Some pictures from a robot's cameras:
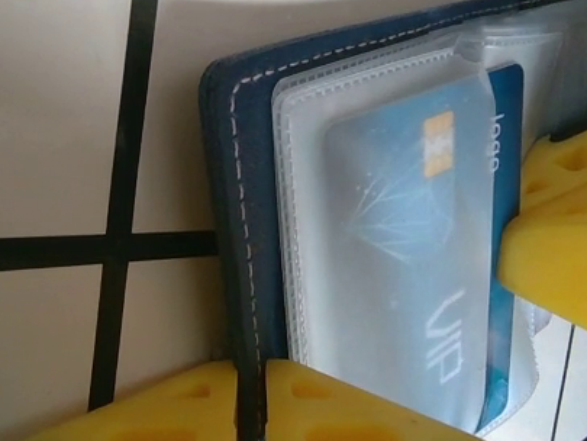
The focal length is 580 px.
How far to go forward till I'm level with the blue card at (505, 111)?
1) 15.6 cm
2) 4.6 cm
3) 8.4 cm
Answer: 2
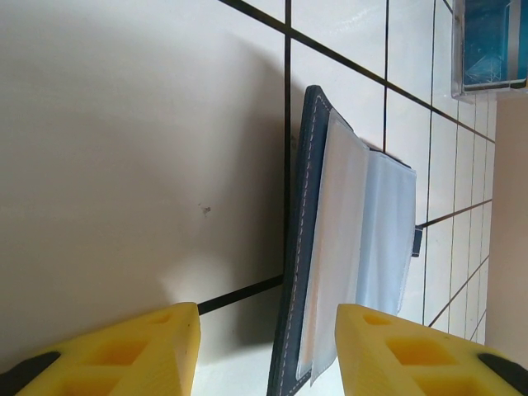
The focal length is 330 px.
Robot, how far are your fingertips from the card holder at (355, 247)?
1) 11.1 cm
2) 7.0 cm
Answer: 2
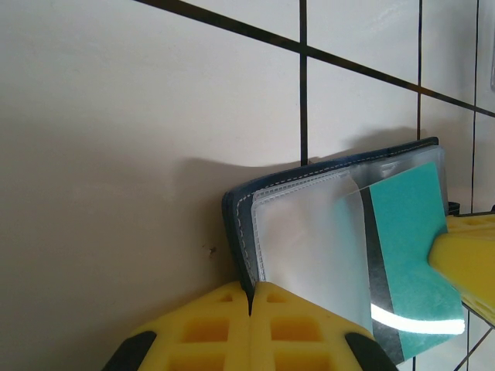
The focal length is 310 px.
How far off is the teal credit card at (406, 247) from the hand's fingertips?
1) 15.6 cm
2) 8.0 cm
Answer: 2
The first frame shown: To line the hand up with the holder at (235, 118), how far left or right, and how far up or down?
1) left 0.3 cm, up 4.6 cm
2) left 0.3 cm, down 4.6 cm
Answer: 1
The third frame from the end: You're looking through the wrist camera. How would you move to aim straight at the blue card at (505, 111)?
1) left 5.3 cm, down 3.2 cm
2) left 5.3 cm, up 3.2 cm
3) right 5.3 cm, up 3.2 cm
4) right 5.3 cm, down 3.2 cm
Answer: 3
